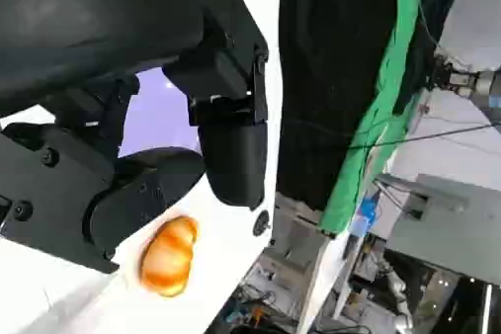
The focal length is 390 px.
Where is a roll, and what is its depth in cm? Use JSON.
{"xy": [167, 253], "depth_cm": 45.6}
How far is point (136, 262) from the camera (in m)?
0.458
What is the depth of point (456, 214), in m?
1.345
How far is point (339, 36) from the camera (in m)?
0.853
